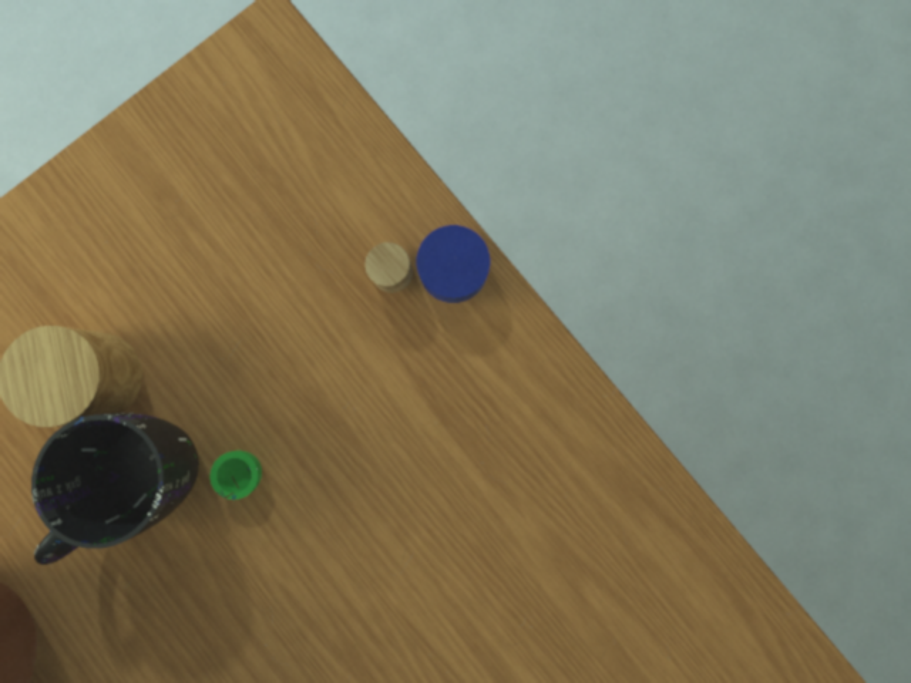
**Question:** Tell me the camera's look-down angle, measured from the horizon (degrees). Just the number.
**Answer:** 86

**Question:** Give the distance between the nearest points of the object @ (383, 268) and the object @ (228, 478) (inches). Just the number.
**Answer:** 5

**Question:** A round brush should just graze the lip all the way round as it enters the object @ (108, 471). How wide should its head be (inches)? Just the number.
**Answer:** 3

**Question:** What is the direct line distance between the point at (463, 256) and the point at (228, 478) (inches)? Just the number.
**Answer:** 8

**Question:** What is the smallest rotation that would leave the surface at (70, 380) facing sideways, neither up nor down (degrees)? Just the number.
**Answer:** 90

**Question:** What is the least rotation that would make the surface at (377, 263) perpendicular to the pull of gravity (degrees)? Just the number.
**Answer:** 0

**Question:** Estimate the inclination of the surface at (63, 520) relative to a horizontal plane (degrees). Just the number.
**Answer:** 89

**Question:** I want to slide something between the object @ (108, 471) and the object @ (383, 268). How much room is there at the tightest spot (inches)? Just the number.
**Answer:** 6

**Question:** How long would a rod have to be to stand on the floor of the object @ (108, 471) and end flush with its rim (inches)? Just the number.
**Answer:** 2

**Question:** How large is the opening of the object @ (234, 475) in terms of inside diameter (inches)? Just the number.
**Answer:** 1

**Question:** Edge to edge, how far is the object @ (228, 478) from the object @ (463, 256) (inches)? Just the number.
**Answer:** 6

